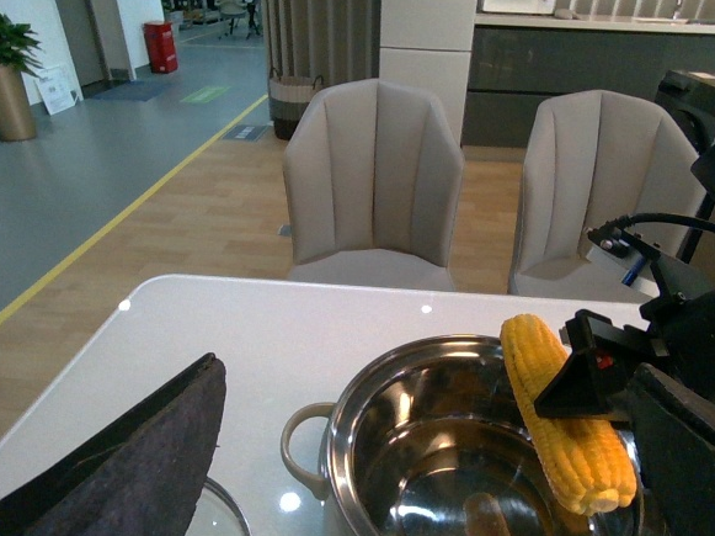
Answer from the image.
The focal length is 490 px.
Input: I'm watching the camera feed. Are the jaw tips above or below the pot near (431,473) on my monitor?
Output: In the picture, the jaw tips are above the pot near (431,473).
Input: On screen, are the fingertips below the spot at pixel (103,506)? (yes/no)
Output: No.
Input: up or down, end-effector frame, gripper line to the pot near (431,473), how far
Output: You need 30.4 centimetres down.
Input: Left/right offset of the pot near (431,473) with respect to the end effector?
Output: Approximately 3.8 centimetres to the right.
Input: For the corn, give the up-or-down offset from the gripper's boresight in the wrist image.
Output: Just 15.1 centimetres down.
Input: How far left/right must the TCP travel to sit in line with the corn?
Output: 10.3 centimetres to the right.
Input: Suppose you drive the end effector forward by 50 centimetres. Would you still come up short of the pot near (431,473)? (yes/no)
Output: no
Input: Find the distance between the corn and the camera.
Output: It's roughly 26.9 centimetres from the lens.
